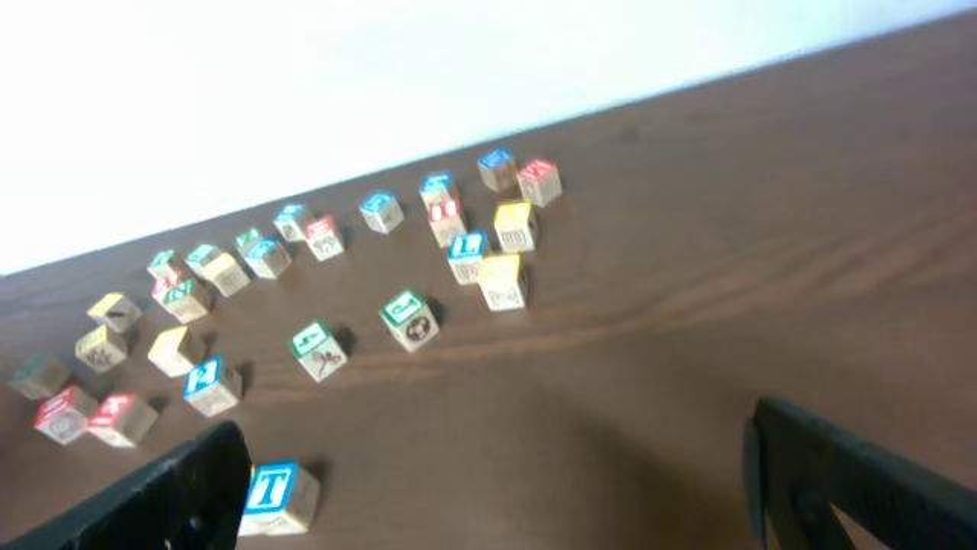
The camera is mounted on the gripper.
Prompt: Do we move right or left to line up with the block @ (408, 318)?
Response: With respect to the fingers, the block @ (408, 318) is located on the left.

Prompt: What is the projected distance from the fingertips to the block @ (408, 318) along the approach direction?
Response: The fingertips would come level with the block @ (408, 318) after a forward move of 252 millimetres.

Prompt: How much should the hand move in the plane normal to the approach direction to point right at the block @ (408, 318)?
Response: Aligning the claw with the block @ (408, 318) in the gripper's frame takes 58 millimetres left and 114 millimetres down.

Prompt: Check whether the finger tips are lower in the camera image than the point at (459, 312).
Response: Yes.

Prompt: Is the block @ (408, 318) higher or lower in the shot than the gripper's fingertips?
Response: In the shot, the block @ (408, 318) appears higher than the gripper's fingertips.

